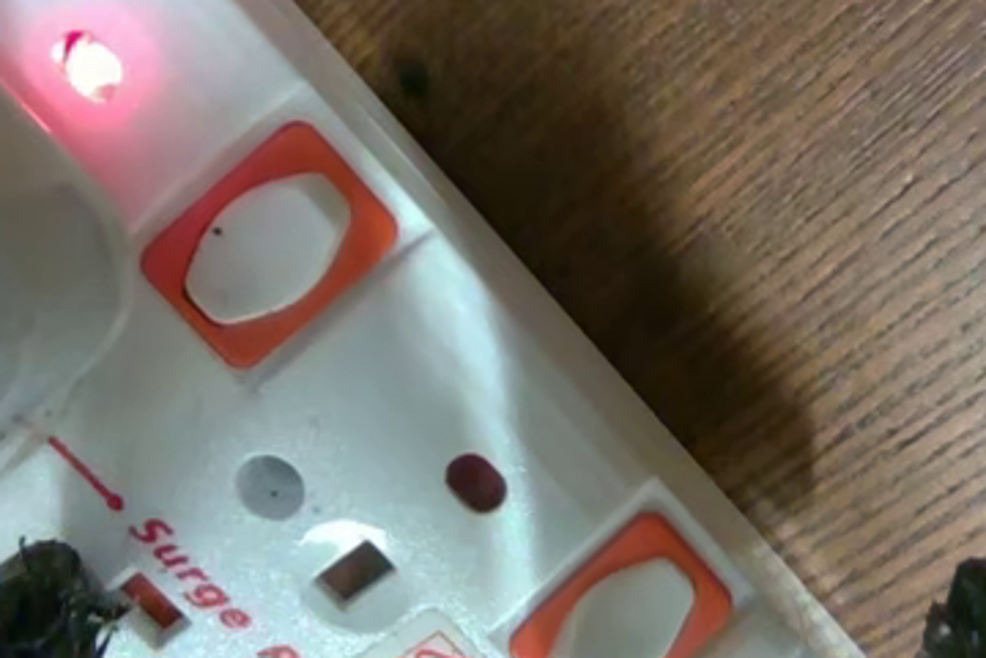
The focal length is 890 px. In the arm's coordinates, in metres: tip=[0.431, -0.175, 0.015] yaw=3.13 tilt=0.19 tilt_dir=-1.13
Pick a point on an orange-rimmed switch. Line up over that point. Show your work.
Orange-rimmed switch: at (636, 612)
Going straight down, the gripper lands at: (521, 594)
Offset right in the picture ≈ 0.012 m
Offset up in the picture ≈ -0.002 m
Picture right, in the arm's axes = (cos(yaw), sin(yaw)) = (cos(3.13), sin(3.13)) = (-1.000, 0.012)
Picture up, in the arm's axes = (-sin(yaw), cos(yaw)) = (-0.012, -1.000)
Move = offset right · picture right + offset up · picture up = 0.012 · (-1.000, 0.012) + (-0.002) · (-0.012, -1.000) = (-0.012, 0.002) m
Target = tip + move = (0.431, -0.175) + (-0.012, 0.002) = (0.419, -0.173) m
Distance to move = √((-0.012)² + 0.002²) = 0.012 m
Lined up before the move (within 0.02 m)? 0.012 < 0.02, so yes
